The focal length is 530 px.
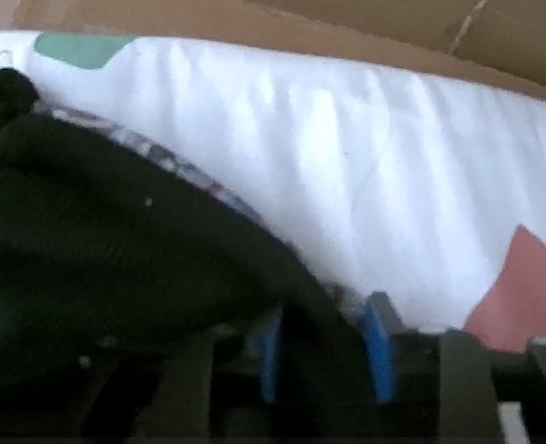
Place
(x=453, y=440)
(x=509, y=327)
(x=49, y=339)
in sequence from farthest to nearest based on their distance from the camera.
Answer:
(x=509, y=327)
(x=49, y=339)
(x=453, y=440)

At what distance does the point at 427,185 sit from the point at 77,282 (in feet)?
0.435

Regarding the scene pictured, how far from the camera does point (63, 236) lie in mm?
129

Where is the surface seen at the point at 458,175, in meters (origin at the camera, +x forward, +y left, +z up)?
(0.197, -0.073, 0.018)

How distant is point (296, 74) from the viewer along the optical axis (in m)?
0.208

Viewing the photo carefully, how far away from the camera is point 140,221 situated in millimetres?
137

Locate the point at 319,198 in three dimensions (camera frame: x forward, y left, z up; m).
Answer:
(0.192, -0.017, 0.009)

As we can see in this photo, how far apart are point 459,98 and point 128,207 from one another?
145 mm

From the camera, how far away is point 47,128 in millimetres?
136

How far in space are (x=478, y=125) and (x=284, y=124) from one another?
0.081 meters

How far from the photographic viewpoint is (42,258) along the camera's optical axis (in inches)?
4.97

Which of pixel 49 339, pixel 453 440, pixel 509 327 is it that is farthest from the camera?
pixel 509 327

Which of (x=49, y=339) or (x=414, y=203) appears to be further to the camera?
(x=414, y=203)

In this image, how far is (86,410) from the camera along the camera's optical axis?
7.4cm

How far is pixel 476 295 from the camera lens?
0.181 meters

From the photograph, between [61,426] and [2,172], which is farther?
[2,172]

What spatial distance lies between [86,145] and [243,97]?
8.2 centimetres

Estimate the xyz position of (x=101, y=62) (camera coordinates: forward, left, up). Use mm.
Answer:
(203, 73, 64)

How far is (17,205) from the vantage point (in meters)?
0.128

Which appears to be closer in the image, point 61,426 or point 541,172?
point 61,426

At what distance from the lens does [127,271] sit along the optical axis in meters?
0.130

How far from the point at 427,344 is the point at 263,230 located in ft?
0.195

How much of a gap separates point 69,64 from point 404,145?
5.59 inches
